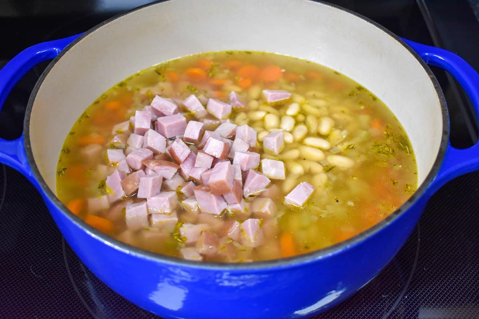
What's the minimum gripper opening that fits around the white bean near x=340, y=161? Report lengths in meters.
The white bean near x=340, y=161: about 0.008 meters.
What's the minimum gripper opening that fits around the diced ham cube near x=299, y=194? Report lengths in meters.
The diced ham cube near x=299, y=194: about 0.012 meters.
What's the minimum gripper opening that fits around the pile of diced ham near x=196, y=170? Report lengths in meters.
The pile of diced ham near x=196, y=170: about 0.138 meters.
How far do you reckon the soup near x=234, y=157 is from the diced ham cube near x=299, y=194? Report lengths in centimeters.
About 5.2 centimeters.
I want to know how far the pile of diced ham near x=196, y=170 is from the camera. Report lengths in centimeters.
Somewhere near 48.0 centimeters.
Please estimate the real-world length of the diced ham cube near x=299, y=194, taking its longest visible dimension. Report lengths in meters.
Roughly 0.021 meters at its longest.
